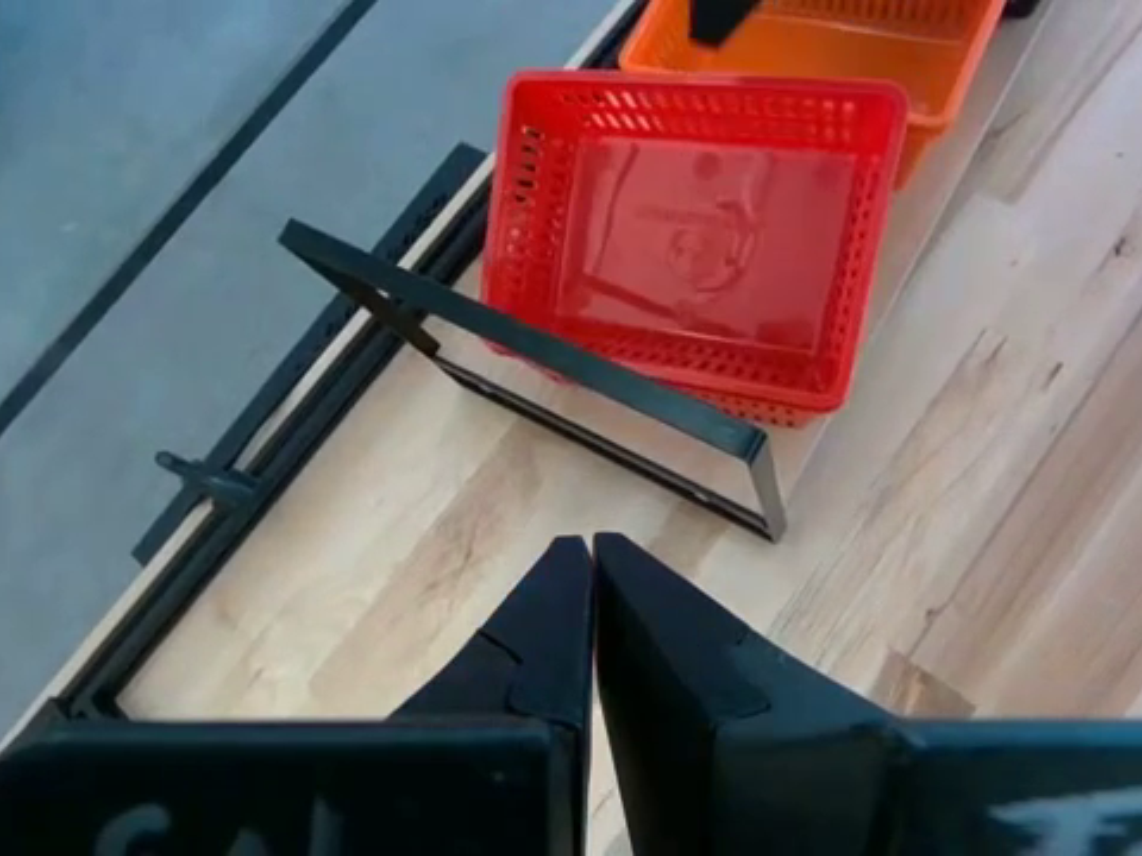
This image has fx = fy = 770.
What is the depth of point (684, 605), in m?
0.081
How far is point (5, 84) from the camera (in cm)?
230.3
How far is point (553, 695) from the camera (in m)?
0.062
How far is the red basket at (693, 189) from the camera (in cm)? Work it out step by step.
True size ~ 16.0 cm
Edges: (490, 204), (874, 259)
Size in the image = sqrt((874 - 490)**2 + (259 - 204)**2) = 388 px
Distance from the camera = focal length * true size / size in the image = 770 * 16.0 / 388 = 31.8 cm
